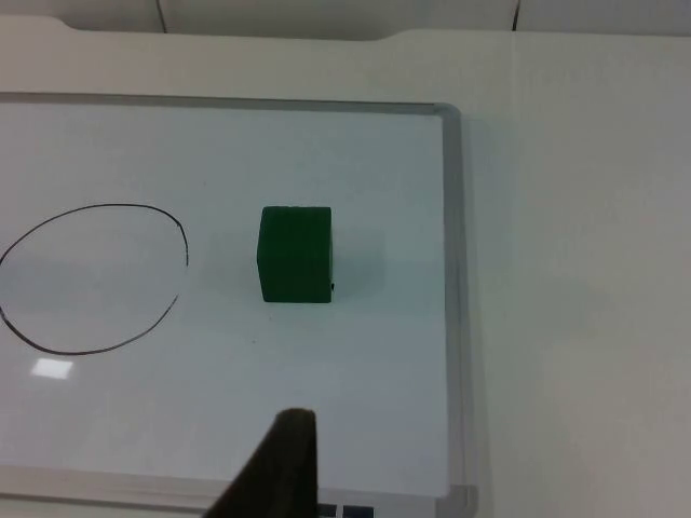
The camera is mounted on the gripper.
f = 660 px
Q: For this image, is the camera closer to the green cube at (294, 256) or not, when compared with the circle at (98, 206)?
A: yes
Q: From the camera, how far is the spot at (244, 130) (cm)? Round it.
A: 60 centimeters
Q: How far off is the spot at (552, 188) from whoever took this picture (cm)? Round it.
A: 55 centimeters
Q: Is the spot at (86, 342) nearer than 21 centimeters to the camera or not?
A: no
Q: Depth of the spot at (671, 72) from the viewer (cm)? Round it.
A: 65 centimeters
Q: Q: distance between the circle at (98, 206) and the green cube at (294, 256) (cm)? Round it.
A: 20 centimeters
